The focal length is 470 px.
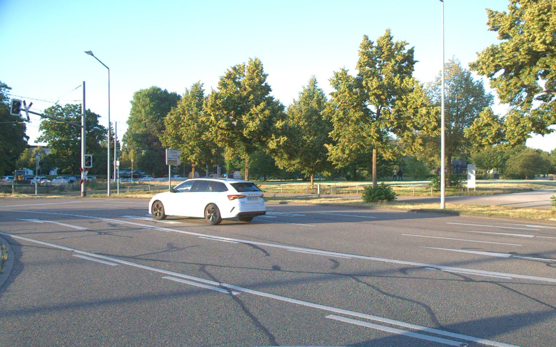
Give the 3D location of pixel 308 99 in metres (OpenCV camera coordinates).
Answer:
(2.57, -5.89, 39.63)

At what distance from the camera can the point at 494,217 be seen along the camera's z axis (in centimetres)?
1915

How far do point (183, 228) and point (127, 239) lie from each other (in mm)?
2661

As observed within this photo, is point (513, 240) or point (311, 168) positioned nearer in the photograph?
point (513, 240)

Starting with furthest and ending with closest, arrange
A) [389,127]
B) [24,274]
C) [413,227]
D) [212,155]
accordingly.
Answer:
[212,155] → [389,127] → [413,227] → [24,274]

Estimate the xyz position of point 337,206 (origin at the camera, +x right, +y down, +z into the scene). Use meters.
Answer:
(3.26, 1.72, 25.76)

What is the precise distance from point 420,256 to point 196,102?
37075mm

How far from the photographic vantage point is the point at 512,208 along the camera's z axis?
72.9ft

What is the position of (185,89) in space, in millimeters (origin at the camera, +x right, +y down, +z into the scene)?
(-8752, -7567, 44979)

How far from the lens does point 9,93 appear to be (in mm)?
58888

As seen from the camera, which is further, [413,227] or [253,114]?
[253,114]

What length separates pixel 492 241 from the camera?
38.8ft

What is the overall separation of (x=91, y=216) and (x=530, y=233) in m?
15.0

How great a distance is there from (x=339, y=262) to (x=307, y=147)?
31441mm

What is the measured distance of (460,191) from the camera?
32289 millimetres

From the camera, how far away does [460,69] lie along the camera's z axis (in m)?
32.4

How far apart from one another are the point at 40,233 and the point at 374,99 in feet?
57.0

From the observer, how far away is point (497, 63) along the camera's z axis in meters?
20.0

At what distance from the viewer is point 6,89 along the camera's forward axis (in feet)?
195

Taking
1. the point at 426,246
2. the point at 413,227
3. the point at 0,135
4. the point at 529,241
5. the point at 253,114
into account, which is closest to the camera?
the point at 426,246

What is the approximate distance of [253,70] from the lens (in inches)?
1304

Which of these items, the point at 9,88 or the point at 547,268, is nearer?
the point at 547,268

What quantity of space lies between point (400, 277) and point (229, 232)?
6.61 meters
